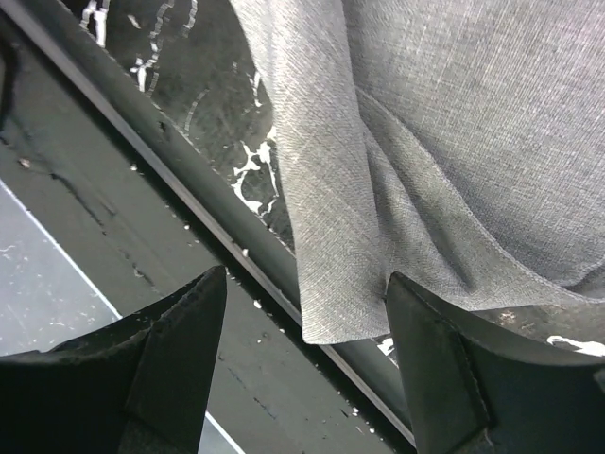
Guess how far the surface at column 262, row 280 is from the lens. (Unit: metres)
0.224 m
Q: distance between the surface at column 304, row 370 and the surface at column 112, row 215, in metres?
0.162 m
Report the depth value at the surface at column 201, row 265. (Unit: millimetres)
228 mm
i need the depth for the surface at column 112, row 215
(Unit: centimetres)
24.8 cm
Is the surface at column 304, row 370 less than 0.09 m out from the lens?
no
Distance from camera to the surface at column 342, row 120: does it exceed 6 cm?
yes
